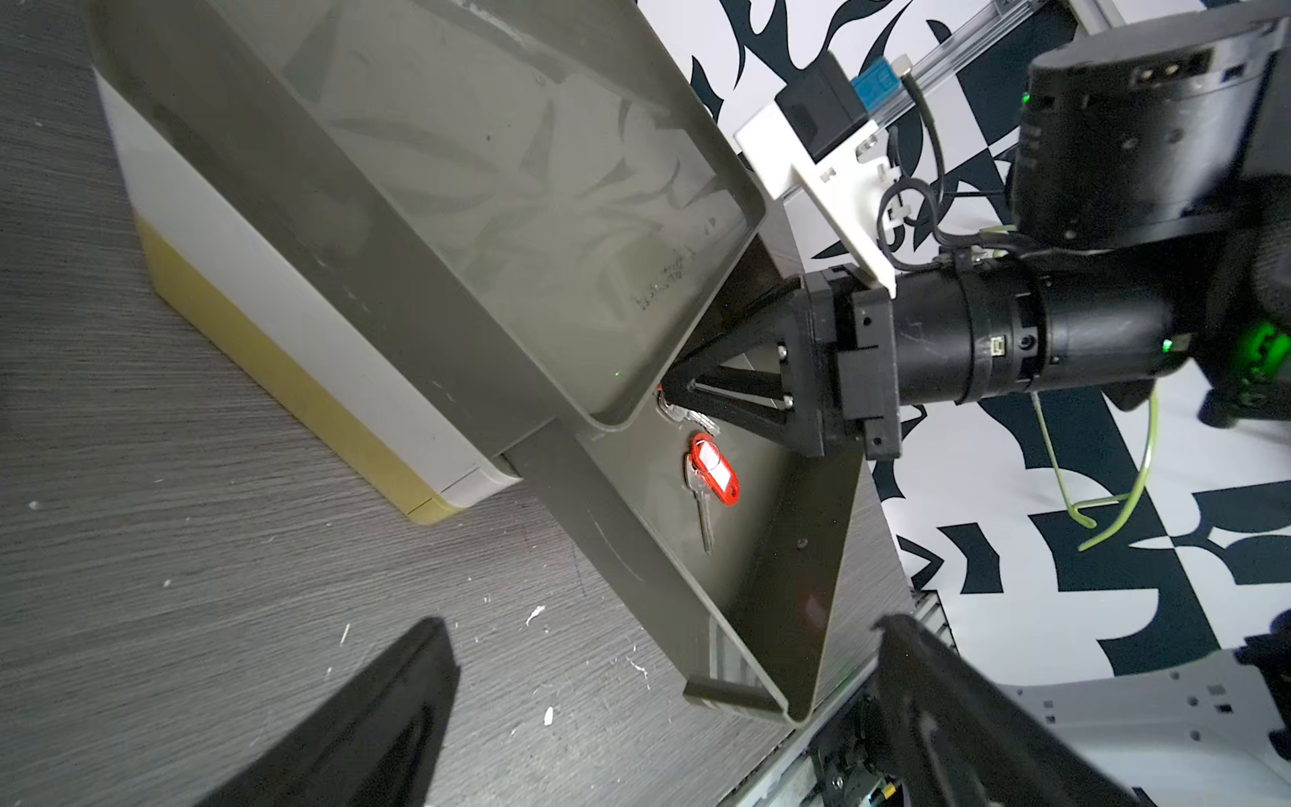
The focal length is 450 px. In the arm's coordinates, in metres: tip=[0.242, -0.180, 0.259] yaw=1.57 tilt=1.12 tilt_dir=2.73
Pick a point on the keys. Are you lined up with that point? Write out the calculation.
Keys: pixel (715, 480)
Where the gripper would land if lowered straight down: (390, 649)
Offset right in the picture ≈ 0.122 m
Offset up in the picture ≈ 0.082 m
Picture right, in the arm's axes = (cos(yaw), sin(yaw)) = (cos(1.57), sin(1.57)) = (0.001, 1.000)
Picture up, in the arm's axes = (-sin(yaw), cos(yaw)) = (-1.000, 0.001)
Move = offset right × picture right + offset up × picture up = 0.122 × (0.001, 1.000) + 0.082 × (-1.000, 0.001) = (-0.082, 0.122) m
Goal = tip + move = (0.242, -0.180) + (-0.082, 0.122) = (0.160, -0.058) m
Distance to move = √((-0.082)² + 0.122²) = 0.147 m
Lined up (within 0.02 m)? 0.147 ≥ 0.02, so no
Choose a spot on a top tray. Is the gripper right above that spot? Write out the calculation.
Top tray: pixel (559, 210)
Where the gripper would land if lowered straight down: (390, 649)
Offset right in the picture ≈ -0.022 m (measured parallel to the ground, though from here the point appears right of the landing spot)
Offset up in the picture ≈ 0.134 m
Picture right, in the arm's axes = (cos(yaw), sin(yaw)) = (cos(1.57), sin(1.57)) = (0.001, 1.000)
Picture up, in the arm's axes = (-sin(yaw), cos(yaw)) = (-1.000, 0.001)
Move = offset right × picture right + offset up × picture up = -0.022 × (0.001, 1.000) + 0.134 × (-1.000, 0.001) = (-0.134, -0.022) m
Goal = tip + move = (0.242, -0.180) + (-0.134, -0.022) = (0.108, -0.202) m
Distance to move = √((-0.134)² + (-0.022)²) = 0.136 m
Lined up (within 0.02 m)? 0.136 ≥ 0.02, so no
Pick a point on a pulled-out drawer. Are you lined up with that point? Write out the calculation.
Pulled-out drawer: pixel (803, 559)
Where the gripper would land if lowered straight down: (390, 649)
Offset right in the picture ≈ 0.168 m
Offset up in the picture ≈ 0.042 m
Picture right, in the arm's axes = (cos(yaw), sin(yaw)) = (cos(1.57), sin(1.57)) = (0.001, 1.000)
Picture up, in the arm's axes = (-sin(yaw), cos(yaw)) = (-1.000, 0.001)
Move = offset right × picture right + offset up × picture up = 0.168 × (0.001, 1.000) + 0.042 × (-1.000, 0.001) = (-0.042, 0.168) m
Goal = tip + move = (0.242, -0.180) + (-0.042, 0.168) = (0.200, -0.012) m
Distance to move = √((-0.042)² + 0.168²) = 0.173 m
Lined up (within 0.02 m)? 0.173 ≥ 0.02, so no
